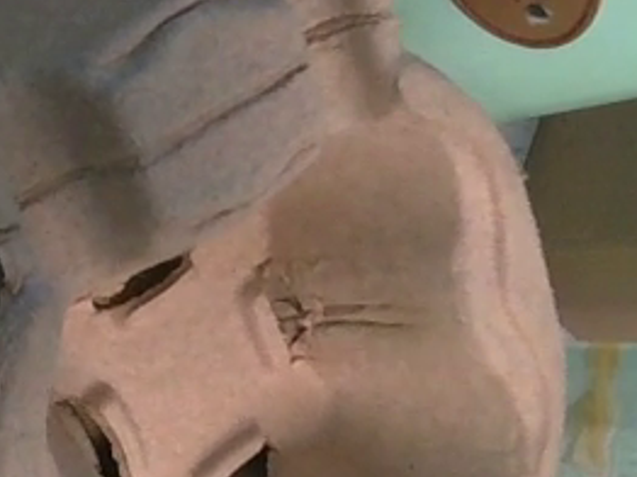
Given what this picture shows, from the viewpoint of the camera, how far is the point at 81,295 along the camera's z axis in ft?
0.39

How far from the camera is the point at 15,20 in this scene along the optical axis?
0.12m

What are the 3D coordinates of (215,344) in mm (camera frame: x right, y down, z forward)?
(-20, 20, 178)

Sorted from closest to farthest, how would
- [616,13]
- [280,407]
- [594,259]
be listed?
1. [280,407]
2. [616,13]
3. [594,259]

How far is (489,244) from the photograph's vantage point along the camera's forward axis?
0.549 ft

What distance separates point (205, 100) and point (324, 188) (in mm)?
57

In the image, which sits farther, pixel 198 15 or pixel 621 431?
pixel 621 431

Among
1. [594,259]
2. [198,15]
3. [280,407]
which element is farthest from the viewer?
[594,259]

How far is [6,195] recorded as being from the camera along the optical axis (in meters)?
0.11

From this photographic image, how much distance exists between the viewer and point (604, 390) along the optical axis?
0.23 metres

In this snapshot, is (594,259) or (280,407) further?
(594,259)

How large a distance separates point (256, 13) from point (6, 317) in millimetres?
52

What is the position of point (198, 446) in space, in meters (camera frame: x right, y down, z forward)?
(-0.023, 0.040, 0.178)

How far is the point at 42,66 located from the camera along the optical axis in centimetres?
11.3

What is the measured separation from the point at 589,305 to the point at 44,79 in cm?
28.0

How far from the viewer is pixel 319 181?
179 mm

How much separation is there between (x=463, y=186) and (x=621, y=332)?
228 millimetres

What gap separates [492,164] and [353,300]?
0.04 meters

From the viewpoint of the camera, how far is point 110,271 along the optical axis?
0.402 feet

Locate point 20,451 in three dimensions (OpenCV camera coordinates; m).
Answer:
(-0.037, 0.026, 0.112)

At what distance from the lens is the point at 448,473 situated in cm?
19.0

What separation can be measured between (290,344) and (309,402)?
1.5cm
